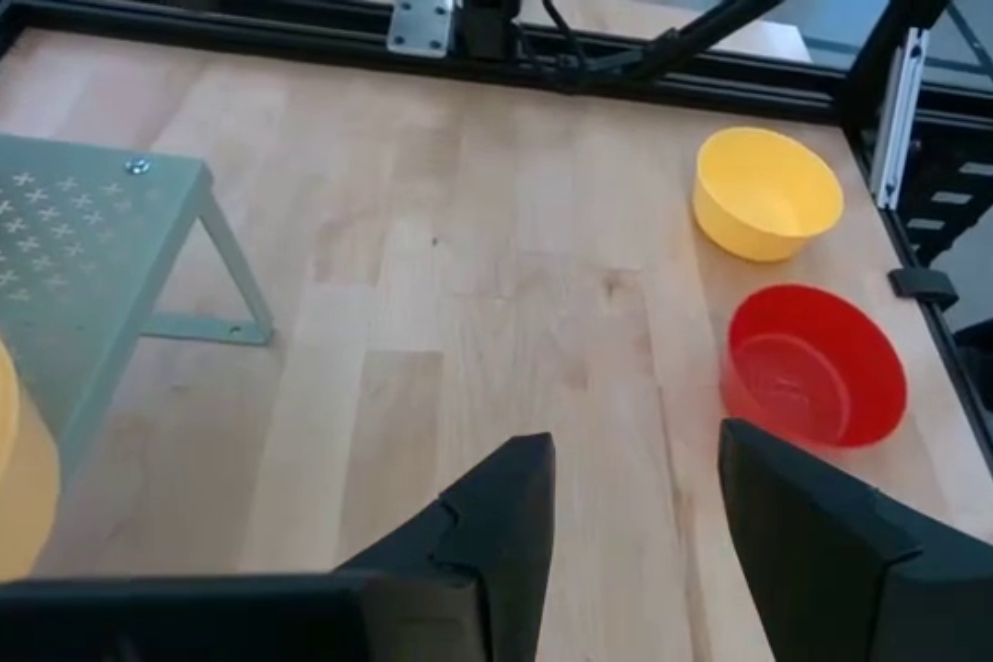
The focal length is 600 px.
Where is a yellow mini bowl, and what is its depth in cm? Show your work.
Location: (769, 203)
Endpoints: (696, 187), (842, 204)
Size in the image = √((842 − 696)² + (204 − 187)²) = 147 px
Physical size ≈ 11.8 cm
Depth = focal length × physical size ÷ size in the image = 600 × 11.8 ÷ 147 = 48.2 cm
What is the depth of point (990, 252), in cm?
171.0
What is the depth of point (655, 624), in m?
0.314
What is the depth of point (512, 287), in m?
0.415
